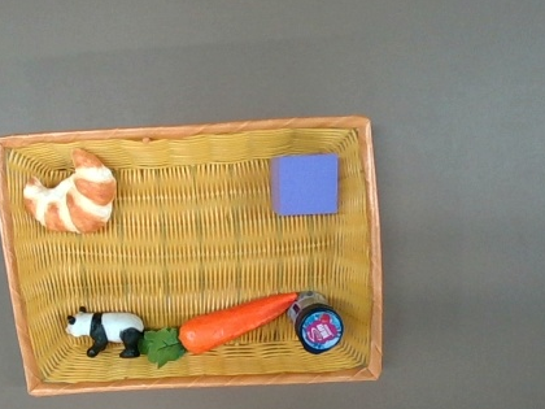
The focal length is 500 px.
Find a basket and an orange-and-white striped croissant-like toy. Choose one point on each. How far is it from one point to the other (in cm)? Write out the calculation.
Basket: at (192, 243), depth ≈ 59.3 cm
Orange-and-white striped croissant-like toy: at (77, 204), depth ≈ 53.9 cm
Difference in the image plane ≈ 12.9 cm
Depth difference = 59.3 - 53.9 = 5.4 cm
Distance = √(difference in the image plane² + depth difference²) = √(12.9² + 5.4²) = 14.0 cm
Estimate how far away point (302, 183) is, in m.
0.52
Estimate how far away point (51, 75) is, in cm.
57.2
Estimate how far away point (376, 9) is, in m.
0.56
